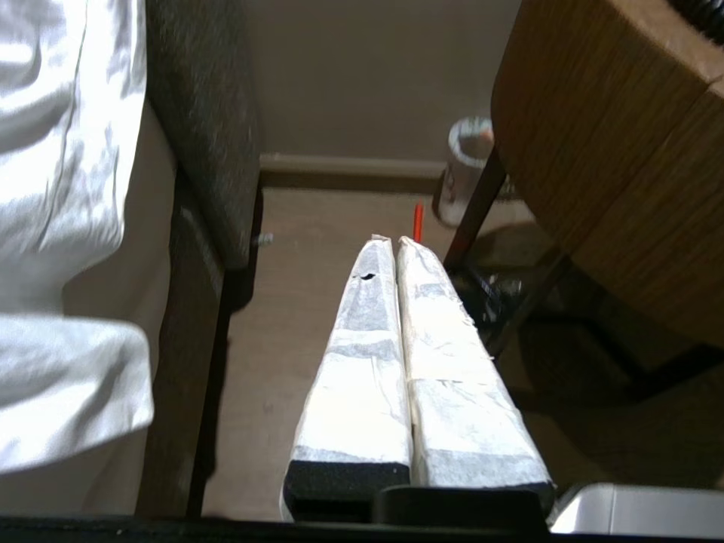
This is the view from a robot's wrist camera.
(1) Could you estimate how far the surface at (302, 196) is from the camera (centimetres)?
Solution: 94.3 centimetres
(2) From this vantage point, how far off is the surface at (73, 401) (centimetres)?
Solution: 21.2 centimetres
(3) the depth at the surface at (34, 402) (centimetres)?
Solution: 20.5 centimetres
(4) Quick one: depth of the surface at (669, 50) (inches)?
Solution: 9.4 inches
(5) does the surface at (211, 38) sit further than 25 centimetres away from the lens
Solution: Yep
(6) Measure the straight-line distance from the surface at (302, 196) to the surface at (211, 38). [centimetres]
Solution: 46.5 centimetres
